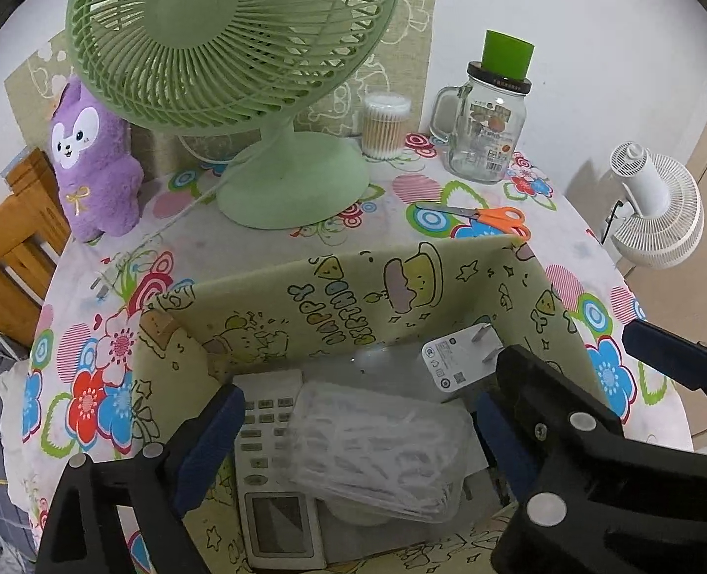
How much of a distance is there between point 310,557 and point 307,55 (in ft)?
0.916

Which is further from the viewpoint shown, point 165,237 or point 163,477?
point 165,237

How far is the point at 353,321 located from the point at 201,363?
0.089 metres

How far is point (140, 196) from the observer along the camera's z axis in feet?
1.101

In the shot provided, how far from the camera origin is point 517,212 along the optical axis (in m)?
0.311

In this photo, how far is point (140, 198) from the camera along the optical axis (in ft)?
1.093

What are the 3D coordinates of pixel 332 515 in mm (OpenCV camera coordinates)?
(-12, 128, 135)

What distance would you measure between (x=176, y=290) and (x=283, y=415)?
0.091 metres

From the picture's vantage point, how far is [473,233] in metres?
0.287

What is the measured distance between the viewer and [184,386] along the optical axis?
0.417ft

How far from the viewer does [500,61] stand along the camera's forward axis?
0.720 feet

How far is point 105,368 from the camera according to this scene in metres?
0.197

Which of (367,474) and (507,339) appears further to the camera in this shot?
(507,339)

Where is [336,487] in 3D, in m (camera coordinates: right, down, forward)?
(-0.008, 0.094, 0.120)

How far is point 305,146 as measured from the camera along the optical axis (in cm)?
33.4

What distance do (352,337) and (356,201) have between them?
0.178 metres

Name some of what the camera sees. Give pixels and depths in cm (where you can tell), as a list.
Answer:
- clear case (381,456)
- box (355,274): 14.0 cm

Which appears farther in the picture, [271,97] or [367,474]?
[271,97]
